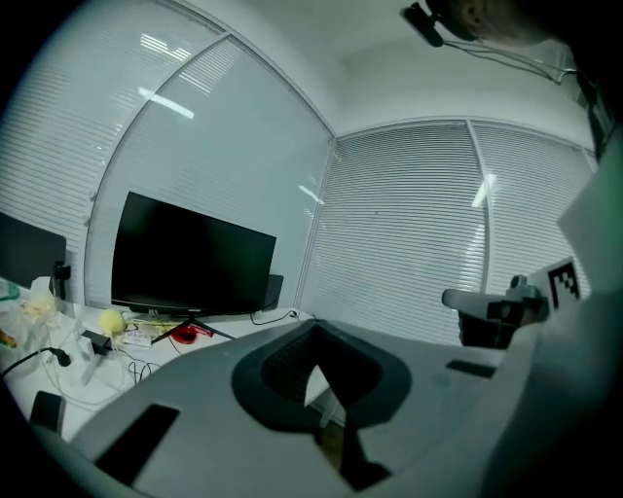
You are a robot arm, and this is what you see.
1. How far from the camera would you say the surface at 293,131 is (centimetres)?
about 94.0 centimetres
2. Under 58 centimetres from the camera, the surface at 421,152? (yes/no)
no
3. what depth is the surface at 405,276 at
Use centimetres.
about 77.7 centimetres
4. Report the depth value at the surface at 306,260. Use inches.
about 47.4 inches
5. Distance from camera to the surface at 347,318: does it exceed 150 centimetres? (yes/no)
no
